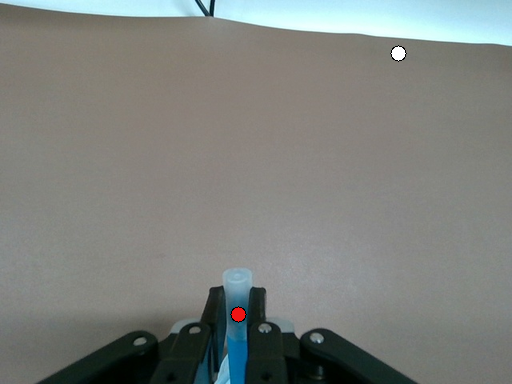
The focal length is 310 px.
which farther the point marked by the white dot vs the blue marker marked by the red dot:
the point marked by the white dot
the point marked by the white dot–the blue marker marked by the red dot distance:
16.5 in
